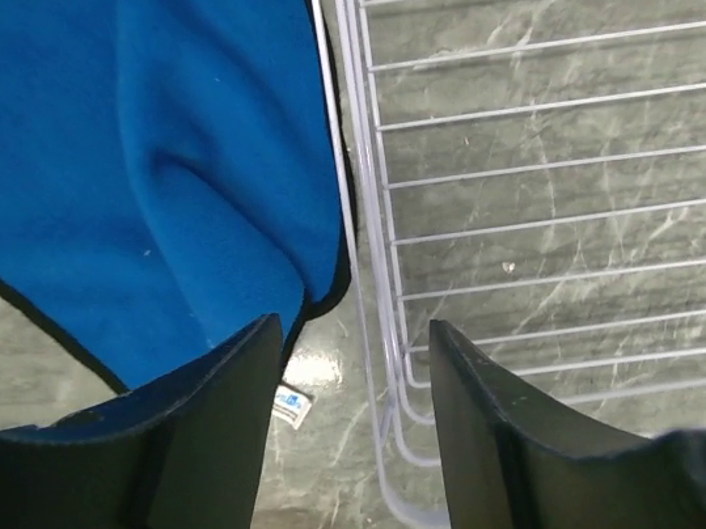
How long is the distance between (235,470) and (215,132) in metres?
0.20

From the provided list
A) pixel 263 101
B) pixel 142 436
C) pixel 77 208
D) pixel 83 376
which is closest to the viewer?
pixel 142 436

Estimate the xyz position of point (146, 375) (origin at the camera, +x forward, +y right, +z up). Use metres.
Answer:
(0.301, -0.120, -0.064)

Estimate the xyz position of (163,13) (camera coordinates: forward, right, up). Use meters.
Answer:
(0.245, -0.090, 0.119)

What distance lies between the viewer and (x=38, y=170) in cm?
28.3

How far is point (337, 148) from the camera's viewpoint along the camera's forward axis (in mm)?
276

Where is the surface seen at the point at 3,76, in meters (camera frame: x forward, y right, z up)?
(0.274, -0.183, 0.098)

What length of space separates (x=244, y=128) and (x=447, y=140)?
10.9 centimetres

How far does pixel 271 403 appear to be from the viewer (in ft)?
0.45

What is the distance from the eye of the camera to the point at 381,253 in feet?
0.96

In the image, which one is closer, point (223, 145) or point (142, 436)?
point (142, 436)

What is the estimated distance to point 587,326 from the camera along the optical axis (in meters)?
0.30

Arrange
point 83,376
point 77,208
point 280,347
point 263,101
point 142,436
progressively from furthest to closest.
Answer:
point 83,376, point 77,208, point 263,101, point 280,347, point 142,436

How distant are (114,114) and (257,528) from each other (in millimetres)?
258

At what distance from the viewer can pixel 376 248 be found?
291mm

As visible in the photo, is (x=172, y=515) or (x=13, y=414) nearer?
(x=172, y=515)

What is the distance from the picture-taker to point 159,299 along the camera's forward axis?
0.29 metres

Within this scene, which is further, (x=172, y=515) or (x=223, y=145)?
(x=223, y=145)

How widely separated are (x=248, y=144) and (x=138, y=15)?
0.251 ft

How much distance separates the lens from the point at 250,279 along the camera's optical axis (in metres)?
0.27

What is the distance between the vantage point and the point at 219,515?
0.09 metres

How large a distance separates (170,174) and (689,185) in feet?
0.92

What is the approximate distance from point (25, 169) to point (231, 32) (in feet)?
0.45
